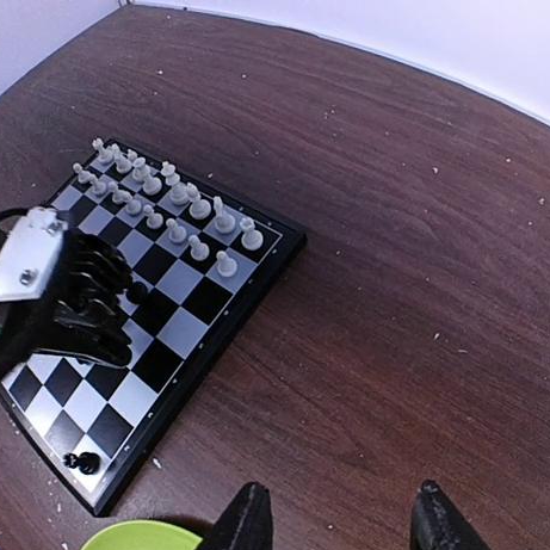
Am I to the right of the black-and-white checked board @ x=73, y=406, meaning I should slide left?
Yes.
Lining up with the green bowl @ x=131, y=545 — what's the left/right and up/down move for the gripper?
Left 14.6 cm / down 17.5 cm.
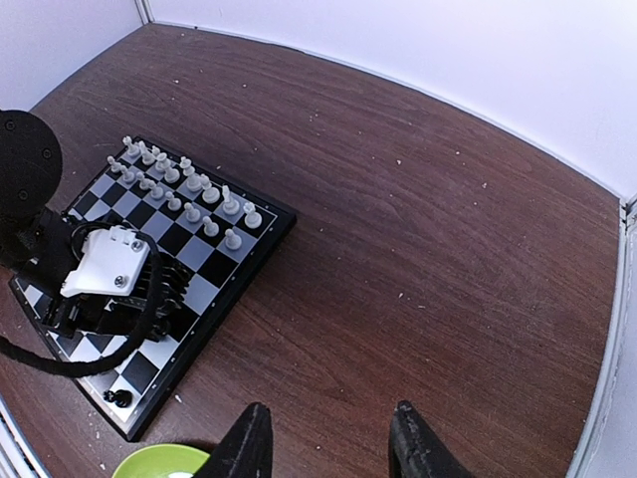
Am I to the right of the black pawn, meaning I should slide left?
Yes.
Lining up with the green bowl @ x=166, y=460 — what's the left/right and up/down move for the gripper?
Left 13.9 cm / down 18.4 cm.
